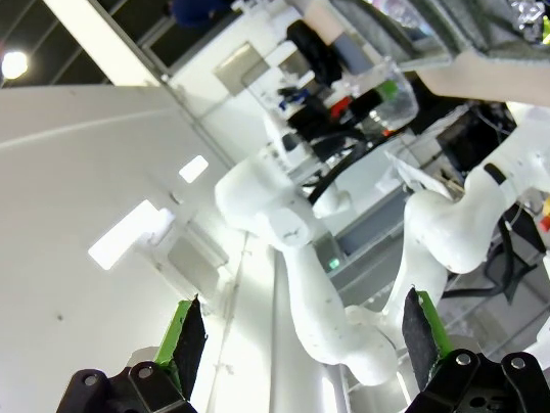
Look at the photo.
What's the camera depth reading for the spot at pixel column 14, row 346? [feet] The picture puts the spot at pixel column 14, row 346 at a depth of 4.1 ft.
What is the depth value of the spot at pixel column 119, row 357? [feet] The picture puts the spot at pixel column 119, row 357 at a depth of 5.6 ft.
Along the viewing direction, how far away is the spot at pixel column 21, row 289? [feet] Measured from the camera, the spot at pixel column 21, row 289 is 4.8 ft away.
